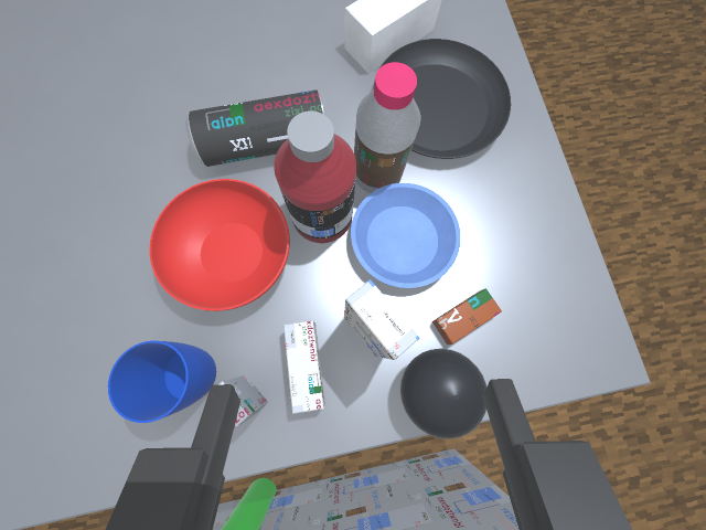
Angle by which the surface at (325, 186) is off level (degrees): 57 deg
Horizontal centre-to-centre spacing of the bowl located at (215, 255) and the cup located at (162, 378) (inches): 5 in
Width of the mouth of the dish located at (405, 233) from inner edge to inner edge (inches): 4 in
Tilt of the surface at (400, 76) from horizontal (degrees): 0 deg
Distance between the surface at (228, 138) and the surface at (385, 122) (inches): 6 in
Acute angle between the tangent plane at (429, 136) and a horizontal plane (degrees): 0 deg
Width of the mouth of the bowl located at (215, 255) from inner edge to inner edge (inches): 5 in
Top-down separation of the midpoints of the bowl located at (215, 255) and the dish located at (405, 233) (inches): 7 in
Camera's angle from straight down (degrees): 14 deg
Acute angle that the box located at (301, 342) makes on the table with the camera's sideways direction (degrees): 82 deg
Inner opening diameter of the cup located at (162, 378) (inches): 2 in
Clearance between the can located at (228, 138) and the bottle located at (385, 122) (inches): 1 in
